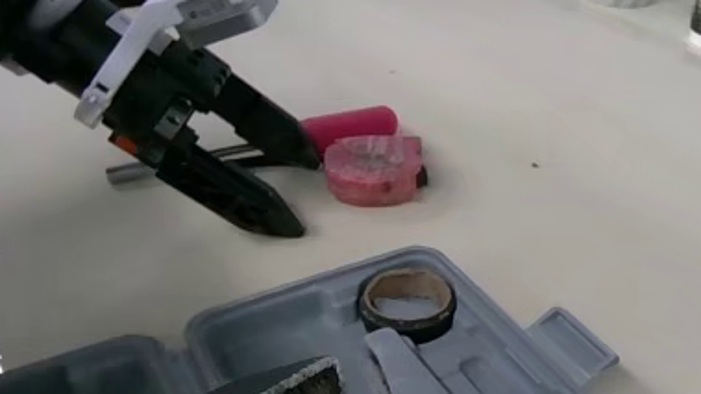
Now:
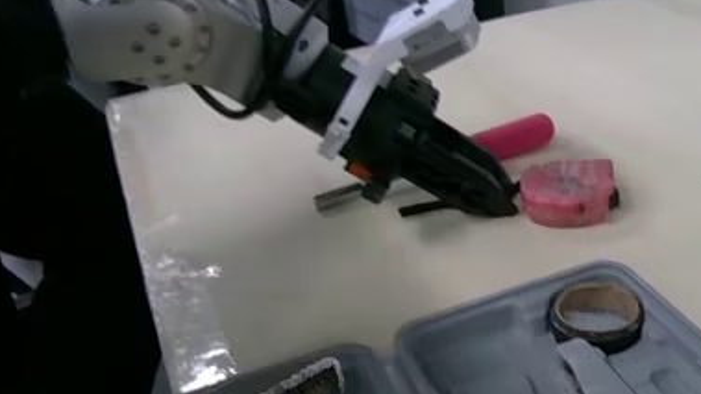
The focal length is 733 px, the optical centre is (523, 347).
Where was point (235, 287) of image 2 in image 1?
[7, 271]
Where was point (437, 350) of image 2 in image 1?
[236, 341]
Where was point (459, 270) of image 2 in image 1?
[269, 253]
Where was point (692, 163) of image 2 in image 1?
[517, 145]
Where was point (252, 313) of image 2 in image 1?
[27, 299]
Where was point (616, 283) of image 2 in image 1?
[429, 270]
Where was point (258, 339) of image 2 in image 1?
[31, 330]
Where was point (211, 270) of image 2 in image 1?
out of view
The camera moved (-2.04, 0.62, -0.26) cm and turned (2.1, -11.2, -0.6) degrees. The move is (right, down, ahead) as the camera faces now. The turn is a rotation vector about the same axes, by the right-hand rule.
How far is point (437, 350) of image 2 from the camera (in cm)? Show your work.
Same point in image 1: (236, 341)
Lens distortion: small
Corrected for the turn = (236, 341) rotated by (-2.1, 11.2, 0.6) degrees = (391, 365)
Parallax in x = 391 - 437 = -46 px
Pixels from centre = 391 - 523 = -132 px
Depth = (focal length * move right - pixels from centre * move ahead) / parallax = (733 * (-2.04) - (-132) * (-0.26)) / (-46) = (-1495.32 - 34.32) / (-46) = -1529.64 / (-46) = 33.3 cm
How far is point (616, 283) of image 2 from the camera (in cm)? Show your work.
Same point in image 1: (429, 270)
Lens distortion: small
Corrected for the turn = (429, 270) rotated by (-2.1, 11.2, 0.6) degrees = (574, 297)
Parallax in x = 574 - 616 = -42 px
Pixels from centre = 574 - 523 = 51 px
Depth = (focal length * move right - pixels from centre * move ahead) / parallax = (733 * (-2.04) - 51 * (-0.26)) / (-42) = (-1495.32 - (-13.26)) / (-42) = -1482.06 / (-42) = 35.3 cm
